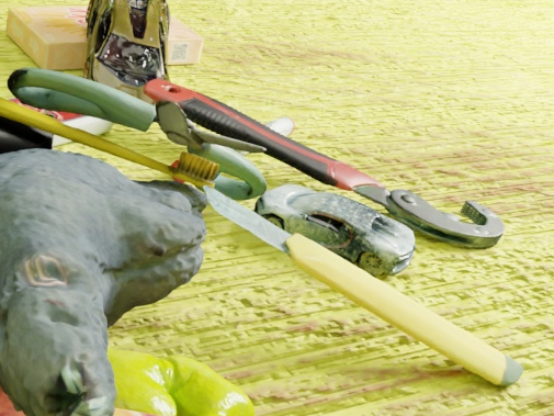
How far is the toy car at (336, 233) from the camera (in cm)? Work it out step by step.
Edges: (269, 190), (411, 260)
True size parallel to the image plane ≈ 10.2 cm
Size in pixels = √((411 − 269)² + (260 − 190)²) = 158 px
Focal length ≈ 1010 px
Depth = focal length × true size ÷ size in pixels = 1010 × 10.2 ÷ 158 = 65.2 cm
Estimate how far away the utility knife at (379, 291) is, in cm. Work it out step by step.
Edges: (204, 192), (516, 379)
True size parallel to the image plane ≈ 19.9 cm
Size in pixels = √((516 − 204)² + (379 − 192)²) = 364 px
Depth = focal length × true size ÷ size in pixels = 1010 × 19.9 ÷ 364 = 55.2 cm
